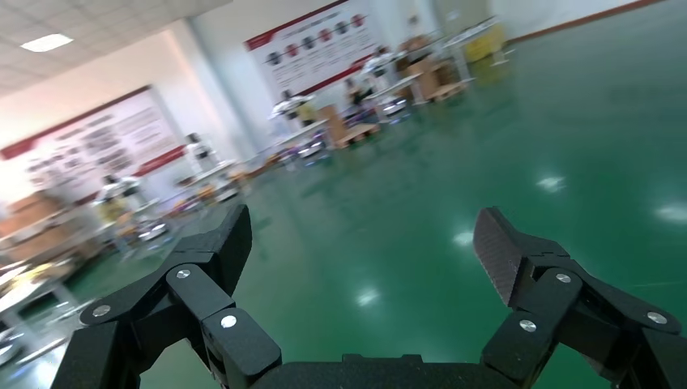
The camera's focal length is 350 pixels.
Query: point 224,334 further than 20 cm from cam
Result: no
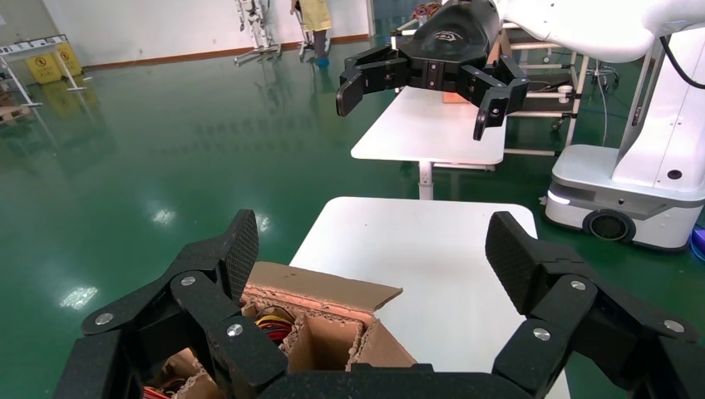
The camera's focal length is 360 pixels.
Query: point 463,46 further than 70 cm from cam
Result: no
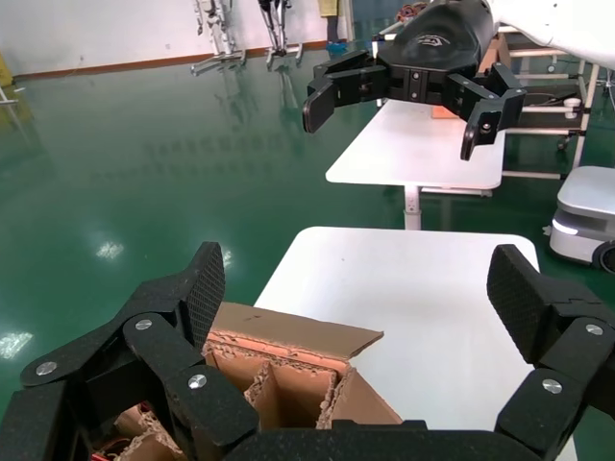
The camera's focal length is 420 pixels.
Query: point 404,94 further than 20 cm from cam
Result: yes
